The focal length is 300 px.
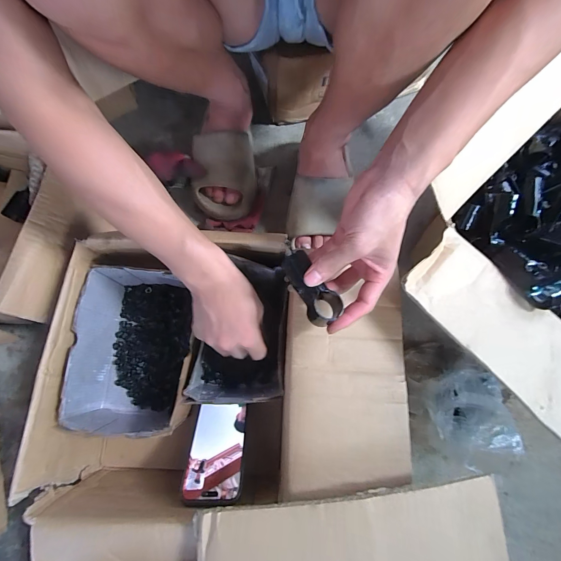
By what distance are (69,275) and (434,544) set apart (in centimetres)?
50.2

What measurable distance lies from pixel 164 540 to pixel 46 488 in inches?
6.45

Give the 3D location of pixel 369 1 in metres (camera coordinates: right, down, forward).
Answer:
(0.074, -0.231, 0.256)

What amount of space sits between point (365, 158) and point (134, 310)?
1.652 feet

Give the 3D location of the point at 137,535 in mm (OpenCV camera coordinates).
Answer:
(-150, 266, 310)

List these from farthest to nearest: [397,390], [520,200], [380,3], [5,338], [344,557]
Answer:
[5,338], [520,200], [397,390], [344,557], [380,3]

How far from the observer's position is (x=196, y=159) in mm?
522

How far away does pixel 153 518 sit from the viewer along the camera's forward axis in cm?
31.4

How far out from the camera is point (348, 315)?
12.42 inches

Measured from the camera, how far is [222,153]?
1.620 feet

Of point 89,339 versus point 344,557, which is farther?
point 89,339

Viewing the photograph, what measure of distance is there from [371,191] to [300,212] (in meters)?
0.201

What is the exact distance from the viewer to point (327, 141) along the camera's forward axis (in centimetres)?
44.8

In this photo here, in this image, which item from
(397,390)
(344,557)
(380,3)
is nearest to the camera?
(380,3)

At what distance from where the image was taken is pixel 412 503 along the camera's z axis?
0.293 metres

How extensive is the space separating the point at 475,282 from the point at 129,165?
40.3 cm

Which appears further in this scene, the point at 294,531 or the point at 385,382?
the point at 385,382

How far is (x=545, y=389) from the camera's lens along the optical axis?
0.311 m

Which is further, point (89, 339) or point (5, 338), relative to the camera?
point (5, 338)

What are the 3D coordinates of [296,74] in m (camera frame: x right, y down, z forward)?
(0.025, -0.340, 0.505)

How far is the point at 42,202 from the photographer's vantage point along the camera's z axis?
417mm

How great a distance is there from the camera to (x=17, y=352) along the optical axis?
0.488m

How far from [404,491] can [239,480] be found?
0.599ft
